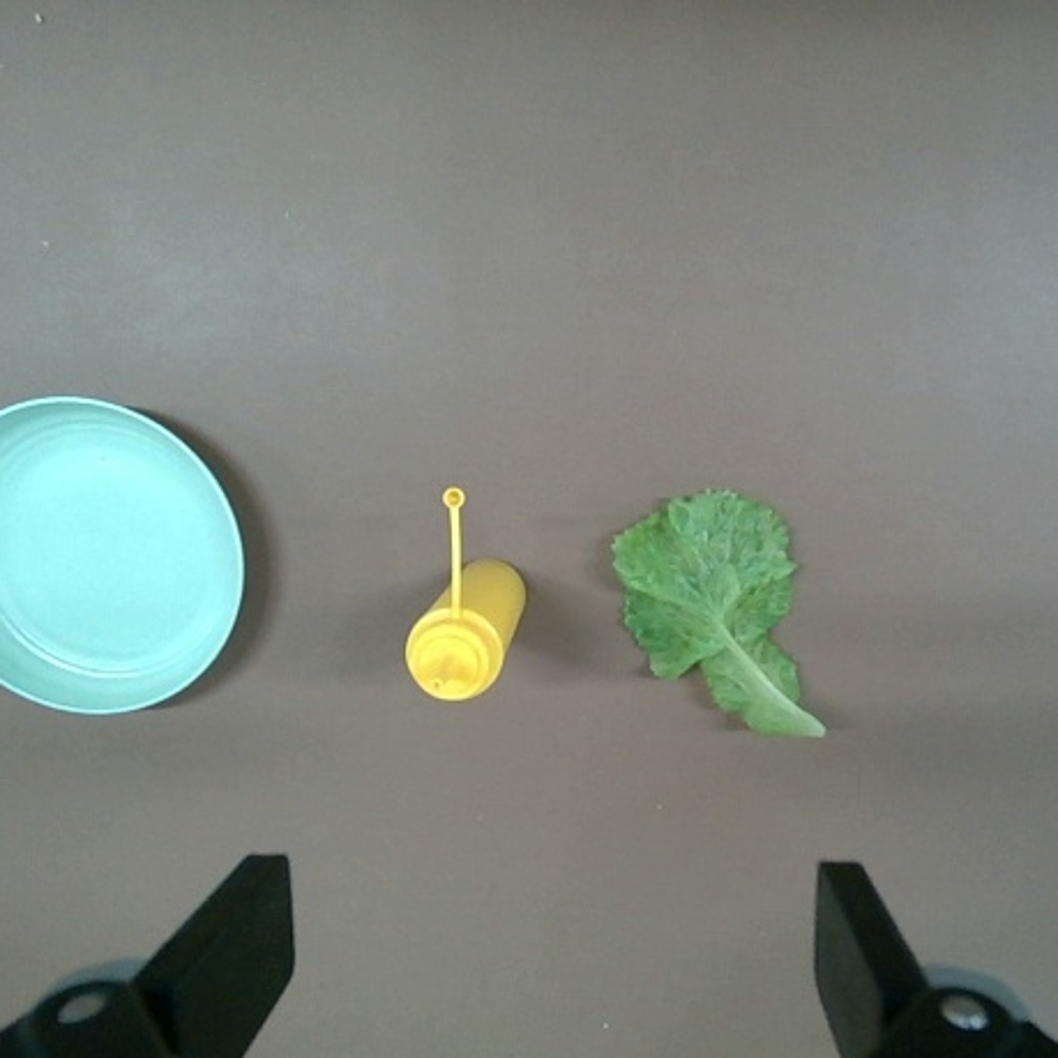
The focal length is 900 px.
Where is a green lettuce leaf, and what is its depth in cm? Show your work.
Location: (704, 565)
Endpoints: (692, 496), (731, 712)
Size in the image = √((731 − 692)² + (712 − 496)²) = 219 px
Physical size ≈ 13.9 cm
Depth = focal length × physical size ÷ size in the image = 900 × 13.9 ÷ 219 = 57.1 cm
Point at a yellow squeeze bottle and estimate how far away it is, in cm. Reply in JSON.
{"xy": [459, 644], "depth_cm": 42.3}
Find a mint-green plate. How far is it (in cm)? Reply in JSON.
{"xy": [79, 540], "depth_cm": 56.2}
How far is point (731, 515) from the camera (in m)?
0.558
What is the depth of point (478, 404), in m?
0.553
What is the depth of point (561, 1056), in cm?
63.0
